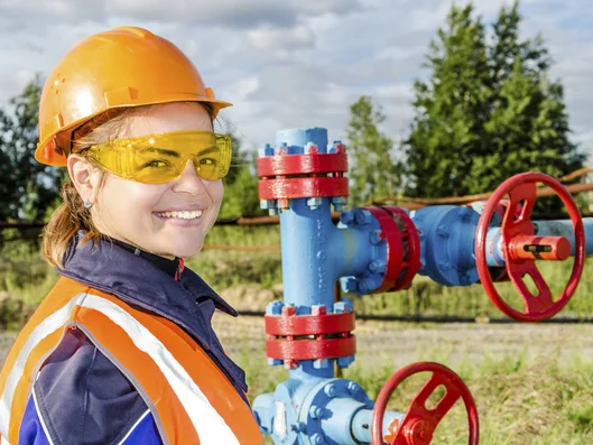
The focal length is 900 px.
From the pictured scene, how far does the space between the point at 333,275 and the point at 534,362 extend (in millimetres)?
2478

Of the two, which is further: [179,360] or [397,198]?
[397,198]

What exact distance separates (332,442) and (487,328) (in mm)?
5535

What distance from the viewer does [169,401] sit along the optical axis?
142cm

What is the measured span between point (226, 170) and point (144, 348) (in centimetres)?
39

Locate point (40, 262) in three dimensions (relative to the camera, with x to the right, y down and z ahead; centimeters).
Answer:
(-334, 53, 1175)

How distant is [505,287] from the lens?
9.08 metres

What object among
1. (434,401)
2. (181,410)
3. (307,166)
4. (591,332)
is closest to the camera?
(181,410)

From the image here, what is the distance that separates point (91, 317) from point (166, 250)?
0.66 ft

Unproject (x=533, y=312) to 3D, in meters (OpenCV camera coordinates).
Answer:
(0.70, 0.27, 2.67)

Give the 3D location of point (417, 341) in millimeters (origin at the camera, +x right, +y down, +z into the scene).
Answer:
(963, 945, 7162)

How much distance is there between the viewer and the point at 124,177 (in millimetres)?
1551

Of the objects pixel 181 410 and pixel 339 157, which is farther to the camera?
pixel 339 157

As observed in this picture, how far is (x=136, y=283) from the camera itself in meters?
1.52

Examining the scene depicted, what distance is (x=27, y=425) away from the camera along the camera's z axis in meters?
1.37

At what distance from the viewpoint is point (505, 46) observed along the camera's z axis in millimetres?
26300

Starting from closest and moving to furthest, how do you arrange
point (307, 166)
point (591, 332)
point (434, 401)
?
point (307, 166) < point (434, 401) < point (591, 332)

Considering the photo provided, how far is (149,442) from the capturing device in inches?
54.4

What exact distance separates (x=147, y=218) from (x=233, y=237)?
1047 cm

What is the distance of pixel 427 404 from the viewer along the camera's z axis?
4.18m

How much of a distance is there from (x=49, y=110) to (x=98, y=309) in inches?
16.5

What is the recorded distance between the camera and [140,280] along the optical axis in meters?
1.52
